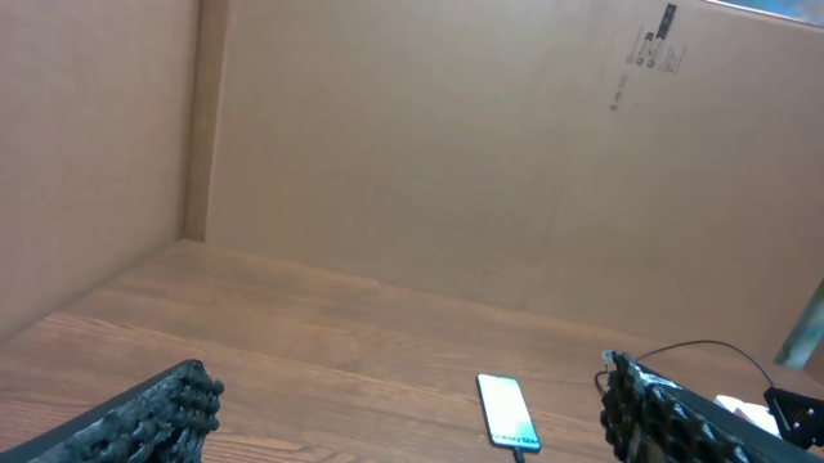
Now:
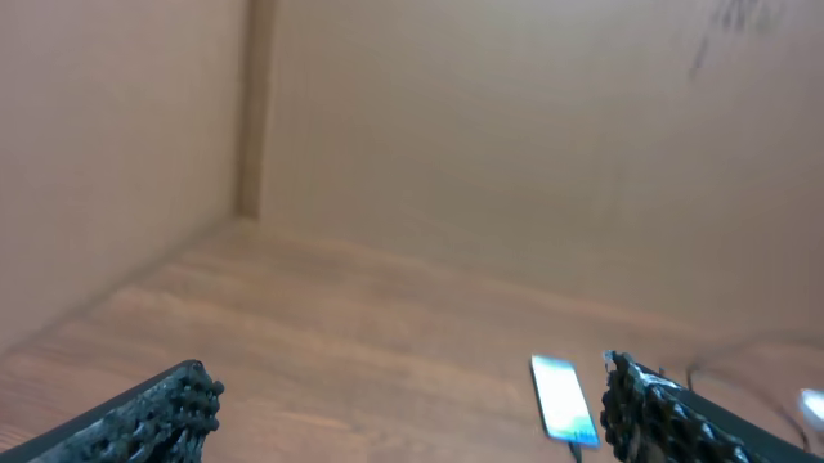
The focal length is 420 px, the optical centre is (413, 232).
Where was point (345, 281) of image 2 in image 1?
[294, 300]
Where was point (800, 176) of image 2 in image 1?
[706, 198]
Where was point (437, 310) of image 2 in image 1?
[386, 327]
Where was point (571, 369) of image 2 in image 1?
[514, 379]
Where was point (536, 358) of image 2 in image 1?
[481, 370]
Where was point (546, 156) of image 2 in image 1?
[488, 178]
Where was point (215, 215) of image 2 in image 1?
[156, 235]
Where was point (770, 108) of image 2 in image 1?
[679, 138]
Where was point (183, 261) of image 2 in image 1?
[121, 284]
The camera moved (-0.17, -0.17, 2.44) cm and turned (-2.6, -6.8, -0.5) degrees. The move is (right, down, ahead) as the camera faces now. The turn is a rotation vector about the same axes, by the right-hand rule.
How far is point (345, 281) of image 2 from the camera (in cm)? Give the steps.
Same point in image 1: (294, 300)
Lens distortion: small
With the camera's turn undone = (294, 300) rotated by (2.6, 6.8, 0.5) degrees = (346, 278)
Disparity in y = 278 - 281 = -3 px, too small to triangulate
Estimated depth ~ 87.0 cm
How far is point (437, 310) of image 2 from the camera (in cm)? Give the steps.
Same point in image 1: (386, 327)
Lens distortion: small
With the camera's turn undone = (386, 327) rotated by (2.6, 6.8, 0.5) degrees = (435, 307)
Disparity in y = 307 - 310 = -3 px, too small to triangulate
Estimated depth ~ 82.8 cm
